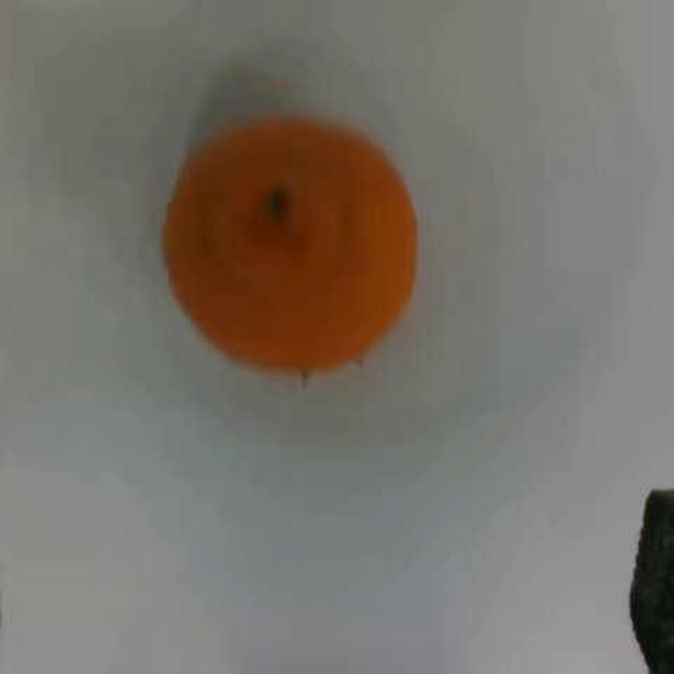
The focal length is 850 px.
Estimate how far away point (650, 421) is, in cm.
30.2
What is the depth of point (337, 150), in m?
0.261
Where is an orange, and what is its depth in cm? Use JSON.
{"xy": [288, 239], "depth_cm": 23.6}
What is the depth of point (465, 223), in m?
0.312
